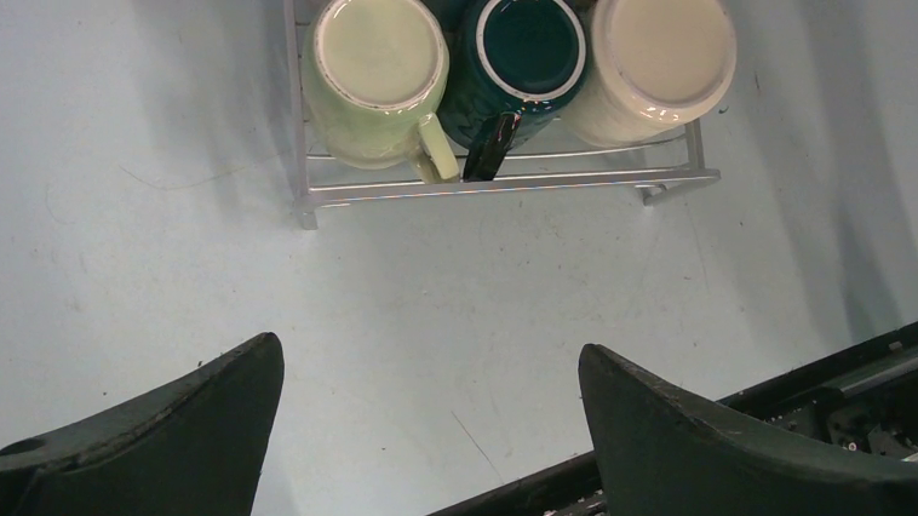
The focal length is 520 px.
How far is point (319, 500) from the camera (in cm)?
40.5
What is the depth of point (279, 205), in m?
0.40
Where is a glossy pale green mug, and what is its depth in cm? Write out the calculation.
Position in the image: (374, 55)
Opposite edges: (306, 98), (443, 86)
Apparent span = √((443 − 306)² + (98 − 86)²) = 138 px
True span ≈ 8.1 cm
Depth = focal length × true span ÷ apparent span = 520 × 8.1 ÷ 138 = 30.5 cm
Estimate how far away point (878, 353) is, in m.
0.51
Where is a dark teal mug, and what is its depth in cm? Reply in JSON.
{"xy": [521, 51], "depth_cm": 30.7}
